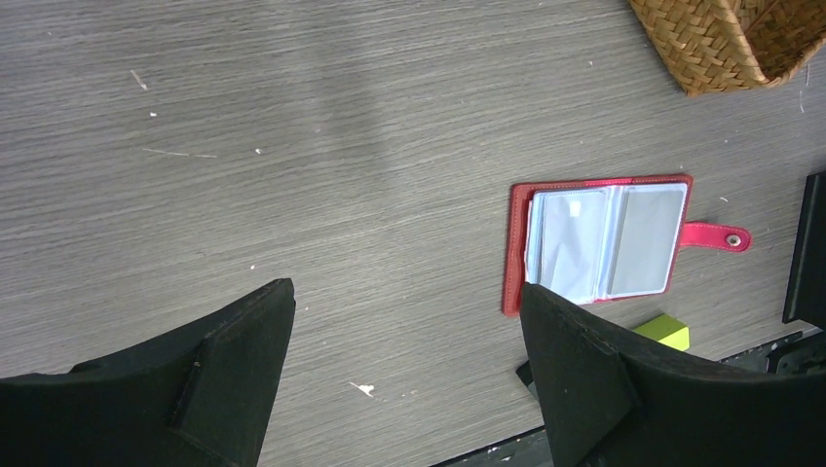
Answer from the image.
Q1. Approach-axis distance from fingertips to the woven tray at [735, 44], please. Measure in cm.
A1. about 16.1 centimetres

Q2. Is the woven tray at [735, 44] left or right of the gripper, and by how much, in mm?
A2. right: 194 millimetres

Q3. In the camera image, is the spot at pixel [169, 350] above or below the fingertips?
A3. below

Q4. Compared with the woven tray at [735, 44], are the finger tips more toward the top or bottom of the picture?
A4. bottom

